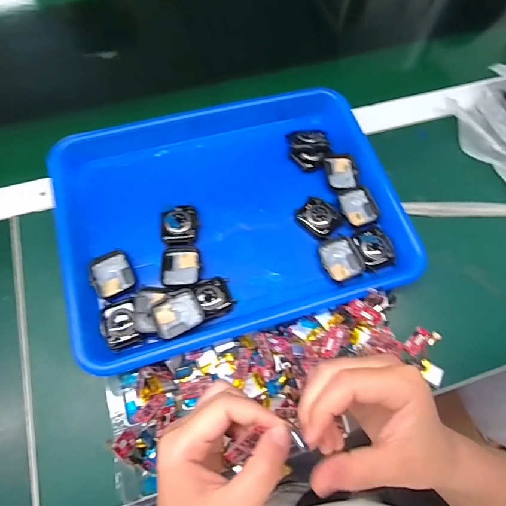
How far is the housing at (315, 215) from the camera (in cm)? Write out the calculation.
Edges: (304, 202), (333, 231)
Physical size ≈ 4.2 cm
Size in the image = √((333 − 304)² + (231 − 202)²) = 41 px
Focal length ≈ 350 px
Distance from the camera = focal length × physical size ÷ size in the image = 350 × 4.2 ÷ 41 = 35.9 cm
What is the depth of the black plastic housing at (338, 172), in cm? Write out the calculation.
Edges: (340, 155), (340, 190)
Physical size ≈ 3.9 cm
Size in the image = 190 − 155 = 35 px
Distance from the camera = focal length × physical size ÷ size in the image = 350 × 3.9 ÷ 35 = 39.0 cm
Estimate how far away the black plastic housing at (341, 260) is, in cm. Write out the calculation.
Edges: (331, 239), (349, 279)
Physical size ≈ 4.4 cm
Size in the image = √((349 − 331)² + (279 − 239)²) = 44 px
Distance from the camera = focal length × physical size ÷ size in the image = 350 × 4.4 ÷ 44 = 35.0 cm
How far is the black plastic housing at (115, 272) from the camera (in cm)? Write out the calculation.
Edges: (91, 284), (132, 267)
Physical size ≈ 4.2 cm
Size in the image = √((132 − 91)² + (284 − 267)²) = 44 px
Distance from the camera = focal length × physical size ÷ size in the image = 350 × 4.2 ÷ 44 = 33.4 cm
